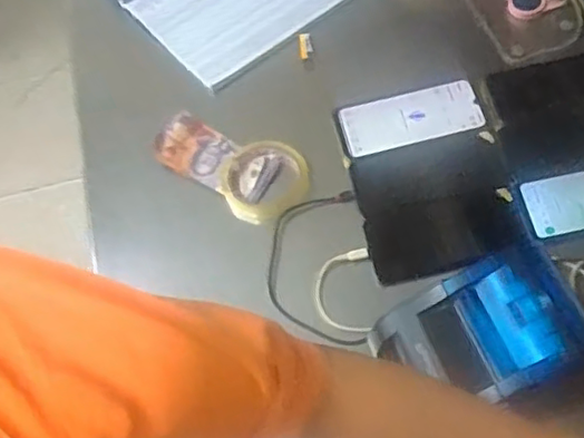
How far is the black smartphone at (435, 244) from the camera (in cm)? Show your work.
Opposite edges: (367, 250), (522, 220)
True size across the view ≈ 16.5 cm
Apparent size = √((522 − 367)² + (250 − 220)²) = 158 px
Focal length ≈ 670 px
Depth = focal length × true size / apparent size = 670 × 16.5 / 158 = 70.0 cm
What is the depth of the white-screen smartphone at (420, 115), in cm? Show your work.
Opposite edges: (341, 135), (478, 103)
True size across the view ≈ 16.4 cm
Apparent size = √((478 − 341)² + (135 − 103)²) = 141 px
Depth = focal length × true size / apparent size = 670 × 16.4 / 141 = 77.9 cm
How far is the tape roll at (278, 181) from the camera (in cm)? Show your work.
Opposite edges: (222, 183), (310, 183)
True size across the view ≈ 9.8 cm
Apparent size = 310 − 222 = 88 px
Depth = focal length × true size / apparent size = 670 × 9.8 / 88 = 74.6 cm
